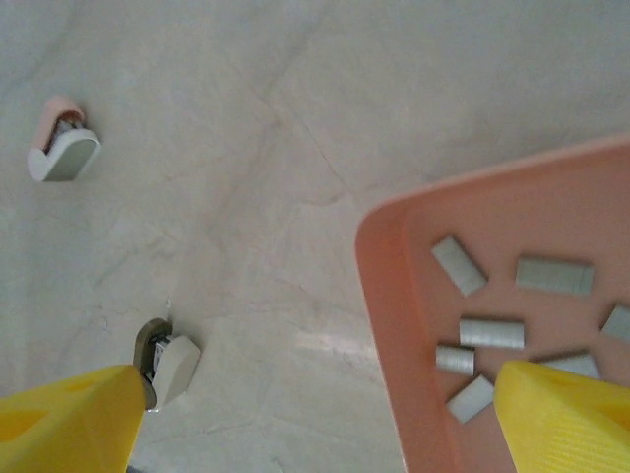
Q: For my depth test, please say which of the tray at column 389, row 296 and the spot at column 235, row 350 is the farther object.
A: The spot at column 235, row 350
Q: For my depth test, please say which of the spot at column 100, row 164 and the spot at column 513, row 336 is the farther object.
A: The spot at column 100, row 164
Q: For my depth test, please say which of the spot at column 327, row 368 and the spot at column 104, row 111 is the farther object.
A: The spot at column 104, row 111
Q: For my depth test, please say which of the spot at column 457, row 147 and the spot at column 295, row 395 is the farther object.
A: The spot at column 295, row 395
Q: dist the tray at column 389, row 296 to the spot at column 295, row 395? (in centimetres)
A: ~11.1 cm
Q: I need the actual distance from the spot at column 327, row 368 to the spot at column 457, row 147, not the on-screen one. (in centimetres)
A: ~14.2 cm
